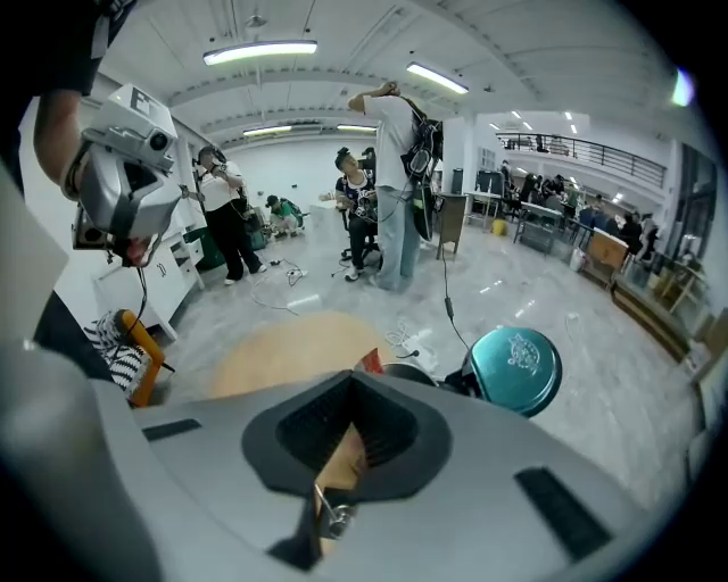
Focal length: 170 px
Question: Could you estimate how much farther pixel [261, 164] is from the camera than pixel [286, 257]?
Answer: Something like 1.34 m.

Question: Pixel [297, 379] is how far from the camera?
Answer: Roughly 0.40 m from the viewpoint.

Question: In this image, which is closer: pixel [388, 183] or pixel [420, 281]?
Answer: Closer: pixel [388, 183]

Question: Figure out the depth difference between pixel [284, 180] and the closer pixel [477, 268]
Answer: Roughly 2.37 m farther from the camera.

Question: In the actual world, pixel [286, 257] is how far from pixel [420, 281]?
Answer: 1.88 m or so.

